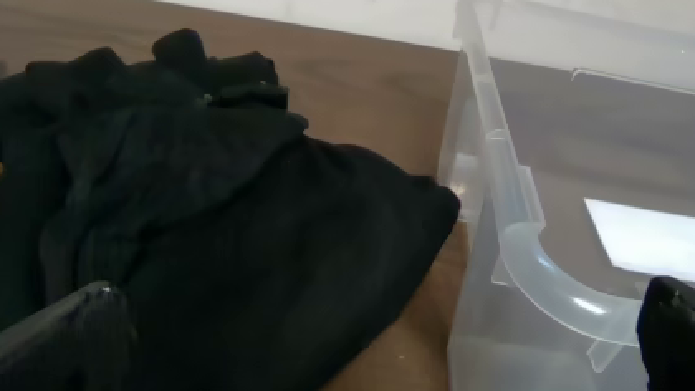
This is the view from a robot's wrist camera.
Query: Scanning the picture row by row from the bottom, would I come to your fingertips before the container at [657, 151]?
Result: yes
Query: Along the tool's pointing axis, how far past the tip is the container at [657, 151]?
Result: 30 cm
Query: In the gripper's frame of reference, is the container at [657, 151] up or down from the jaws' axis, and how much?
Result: down by 14 cm
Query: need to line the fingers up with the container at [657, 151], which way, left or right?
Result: right
